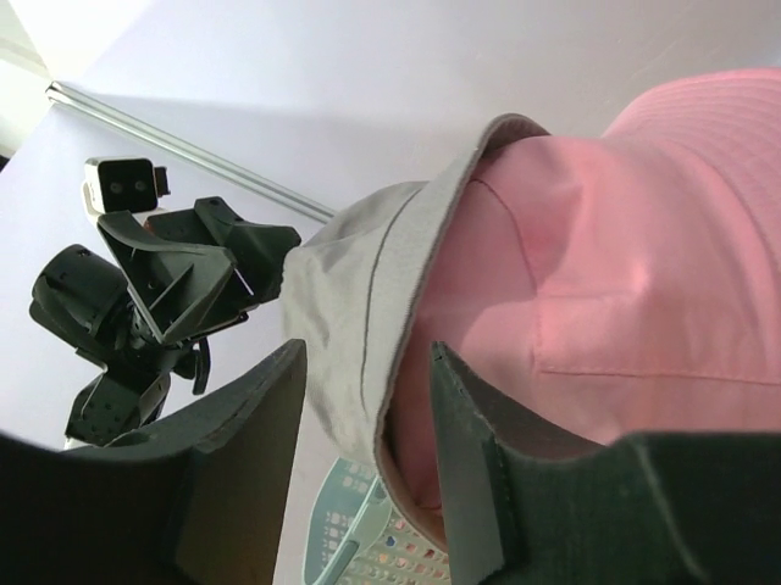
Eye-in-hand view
Toward the basket seen at (361, 542), the grey hat seen at (354, 283) must move in the image in this vertical direction: down.
direction to move the grey hat seen at (354, 283) to reach the fabric seen at (598, 273), left or right: right
Sliding the fabric seen at (598, 273) over to the basket seen at (361, 542) would move it in the image in this vertical direction: down.
Compared with the jaws, the basket seen at (361, 542) is further to the left in the image.
Pushing the basket seen at (361, 542) to the fabric seen at (598, 273) moves it, in depth from the camera, closer
the basket seen at (361, 542) is the destination; in depth from the camera, the grey hat seen at (354, 283) goes farther
